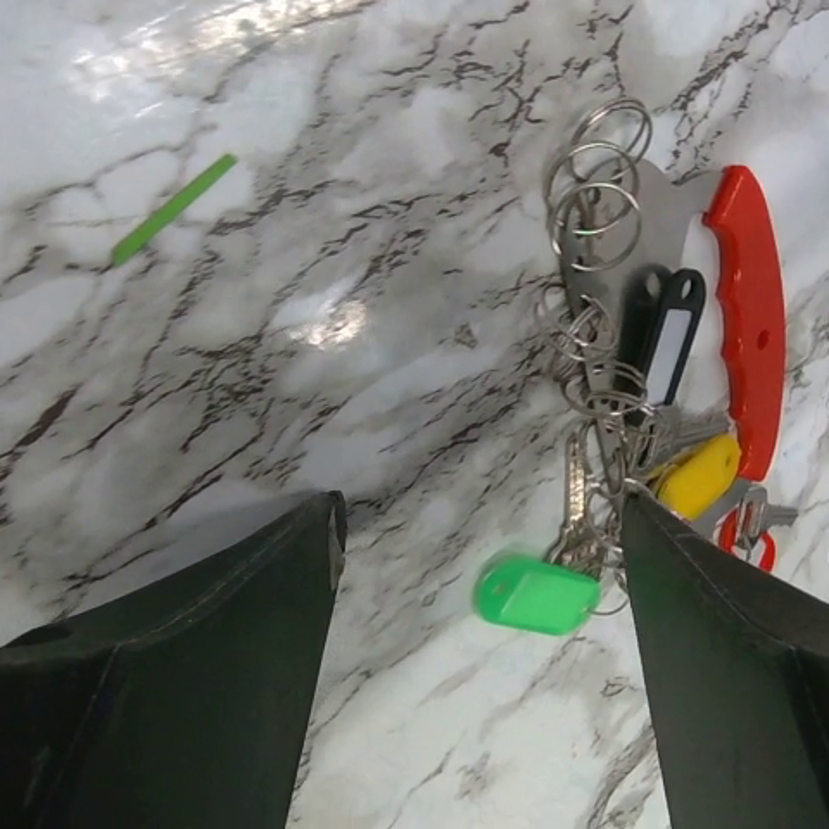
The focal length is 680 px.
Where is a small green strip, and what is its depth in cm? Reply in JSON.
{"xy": [130, 246], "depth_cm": 11.4}
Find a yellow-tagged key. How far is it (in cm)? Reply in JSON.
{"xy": [695, 484], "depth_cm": 22.5}
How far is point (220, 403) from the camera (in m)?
0.131
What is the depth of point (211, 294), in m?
0.125
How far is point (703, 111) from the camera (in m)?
0.190
